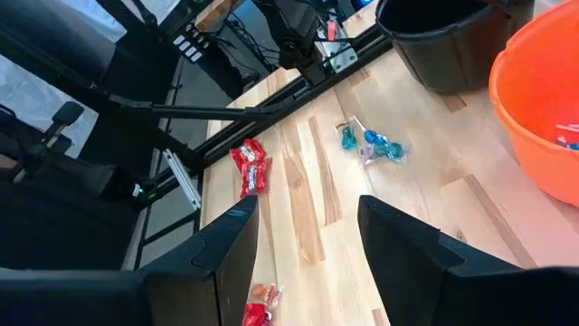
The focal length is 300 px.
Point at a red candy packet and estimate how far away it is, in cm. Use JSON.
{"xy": [250, 153], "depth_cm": 63.5}
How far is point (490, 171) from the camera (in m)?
0.346
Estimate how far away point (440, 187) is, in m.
0.372
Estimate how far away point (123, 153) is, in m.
2.729
